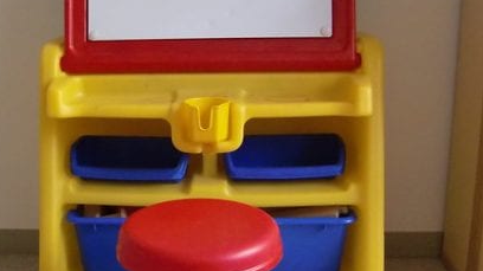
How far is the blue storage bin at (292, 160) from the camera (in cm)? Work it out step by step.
Edges: (223, 158), (345, 156)
Real size ≈ 18.9 cm
Apparent size = √((345 - 223)² + (158 - 156)²) = 122 px
Focal length ≈ 700 px
Depth = focal length × real size / apparent size = 700 × 18.9 / 122 = 108.4 cm
